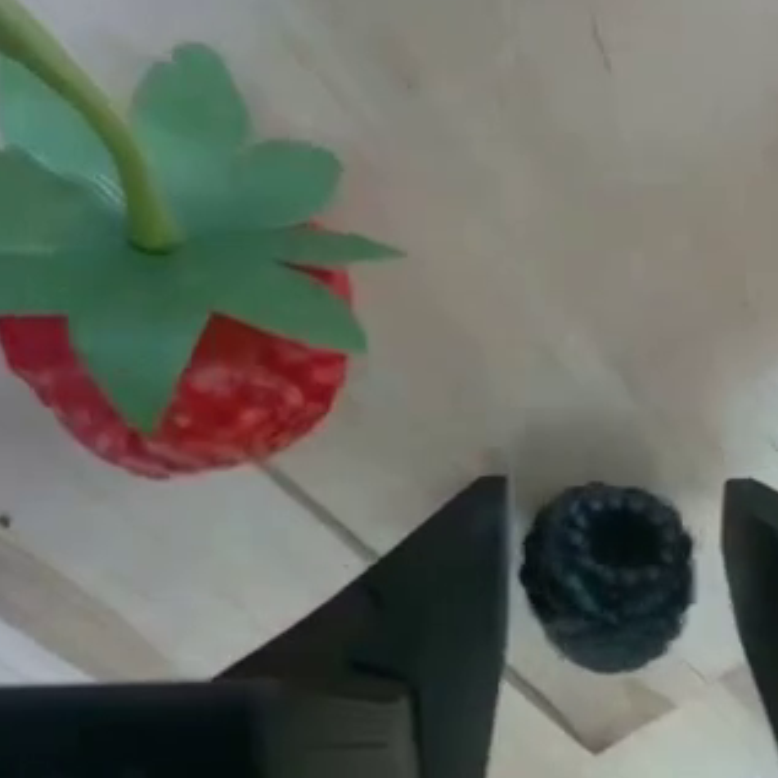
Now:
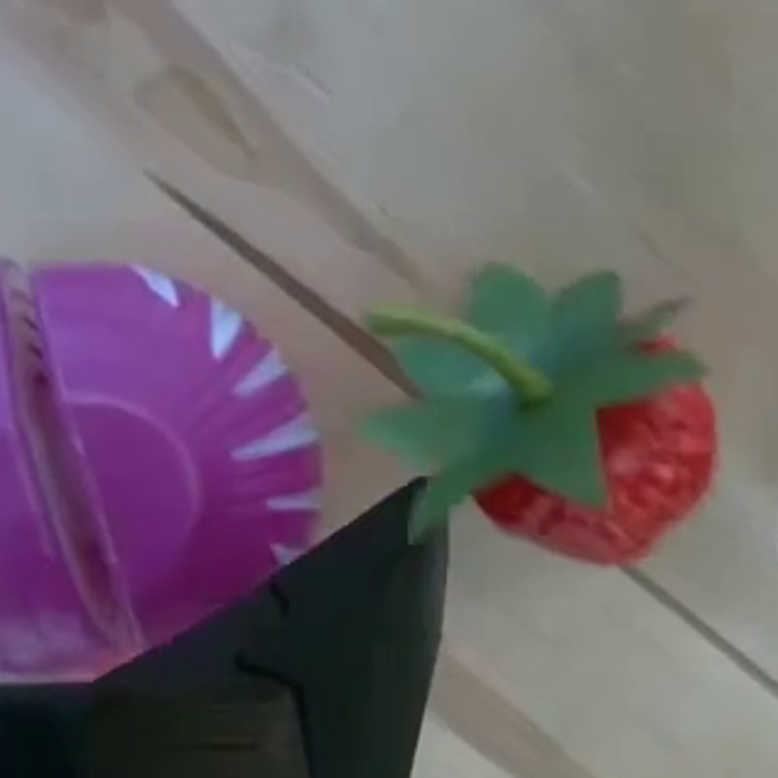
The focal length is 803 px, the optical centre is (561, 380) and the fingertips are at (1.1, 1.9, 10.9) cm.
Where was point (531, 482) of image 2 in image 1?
[74, 344]
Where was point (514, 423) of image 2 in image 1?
[109, 254]
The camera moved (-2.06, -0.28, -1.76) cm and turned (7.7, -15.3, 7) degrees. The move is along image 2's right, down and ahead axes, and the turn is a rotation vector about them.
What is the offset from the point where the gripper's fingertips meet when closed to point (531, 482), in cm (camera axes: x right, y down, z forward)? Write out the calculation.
Match in image 1: (74, 344)
Lens distortion: small
With the camera's turn undone = (74, 344) rotated by (-7.7, 15.3, -7) degrees = (335, 492)
Shift in x = 335 − 531 = -196 px
Pixels from centre = 335 − 561 = -226 px
Depth = (focal length × move right − pixels from centre × move ahead) ÷ shift = (803 × (-2.06) − (-226) × (-1.76)) ÷ (-196) = (-1654.18 − 397.76) ÷ (-196) = -2051.94 ÷ (-196) = 10.5 cm
Right of the camera = (x − centre x) × depth ÷ focal length = (531 − 561) × 10.5 ÷ 803 = -0.4 cm
Down from the camera = (y − centre y) × depth ÷ focal length = (482 − 380) × 10.5 ÷ 803 = 1.3 cm
Offset = (right, down, depth) − fingertips = (-0.4, 1.3, 10.5) − (1.1, 1.9, 10.9) = (-1.5, -0.6, -0.4) cm
Would closing now pinch that exact spot? yes
